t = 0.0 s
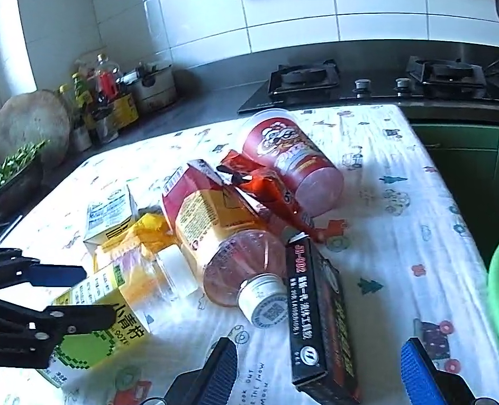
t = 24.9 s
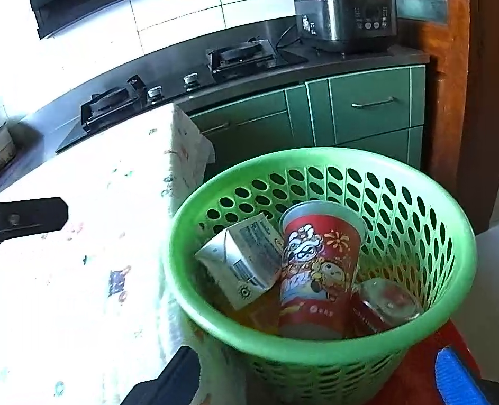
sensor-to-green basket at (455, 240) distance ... 240 mm
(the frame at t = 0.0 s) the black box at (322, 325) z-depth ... 155 mm
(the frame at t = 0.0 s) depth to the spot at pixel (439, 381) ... 70 mm
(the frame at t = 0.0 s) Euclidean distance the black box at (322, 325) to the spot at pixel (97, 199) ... 502 mm
